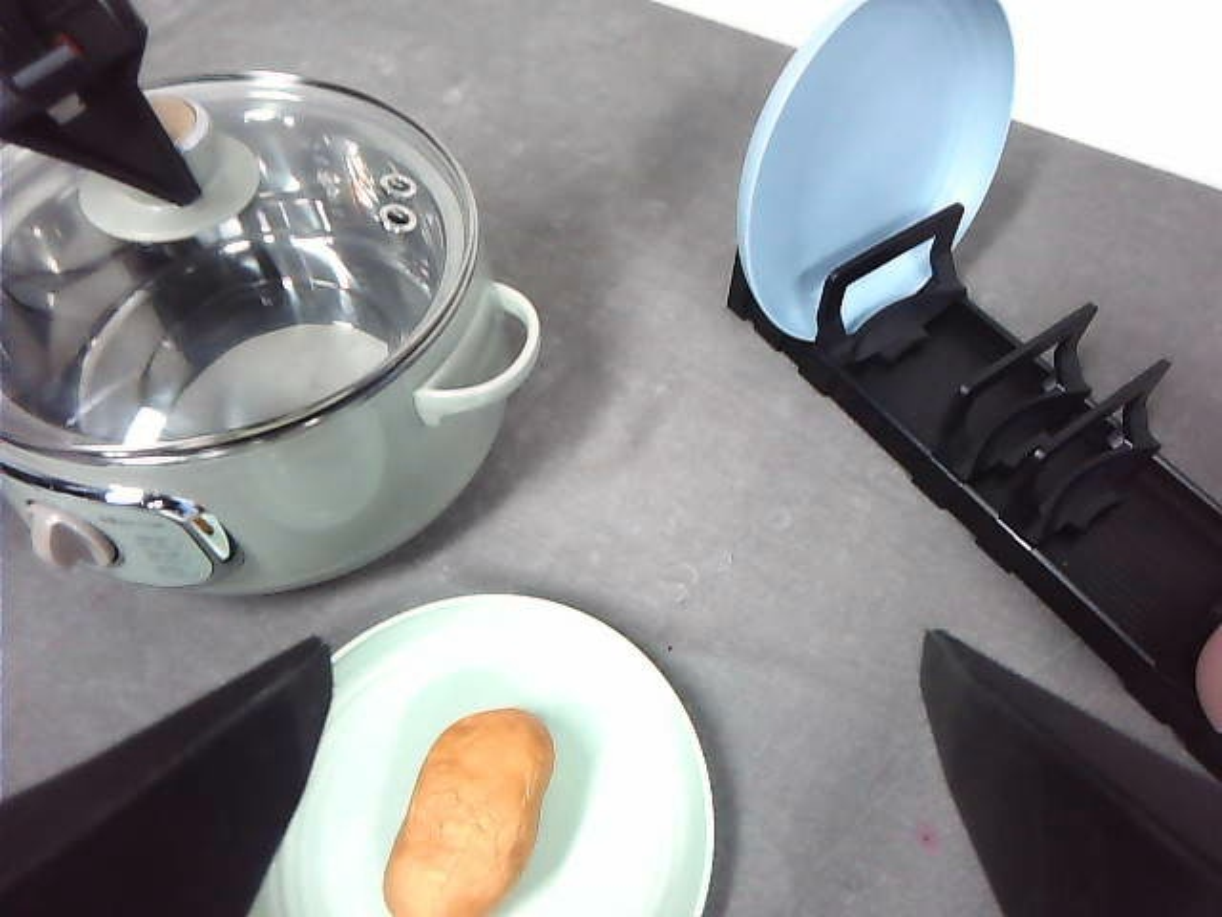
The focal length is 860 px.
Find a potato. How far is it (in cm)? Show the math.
Pixel: (464, 841)
Edge pixels: (413, 796), (533, 840)
Span in pixels = sqrt((533 - 413)^2 + (840 - 796)^2) = 128 px
Actual span ≈ 5.0 cm
Distance from the camera = focal length * actual span / span in pixels = 860 * 5.0 / 128 = 33.6 cm
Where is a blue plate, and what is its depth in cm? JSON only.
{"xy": [884, 123], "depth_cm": 48.6}
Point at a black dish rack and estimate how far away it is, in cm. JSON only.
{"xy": [1075, 501], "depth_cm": 46.7}
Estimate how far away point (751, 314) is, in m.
0.55
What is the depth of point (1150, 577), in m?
0.46
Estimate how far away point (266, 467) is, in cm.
34.6
